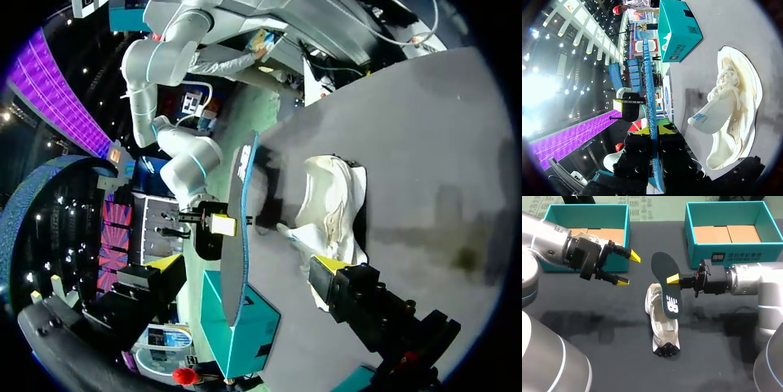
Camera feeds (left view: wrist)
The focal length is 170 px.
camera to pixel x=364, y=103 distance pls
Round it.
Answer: It's 29 centimeters away.
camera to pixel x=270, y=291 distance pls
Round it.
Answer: It's 48 centimeters away.
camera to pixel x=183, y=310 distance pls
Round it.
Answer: It's 540 centimeters away.
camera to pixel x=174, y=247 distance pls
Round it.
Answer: It's 626 centimeters away.
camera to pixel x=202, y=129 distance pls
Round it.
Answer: It's 577 centimeters away.
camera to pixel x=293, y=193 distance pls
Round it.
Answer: It's 48 centimeters away.
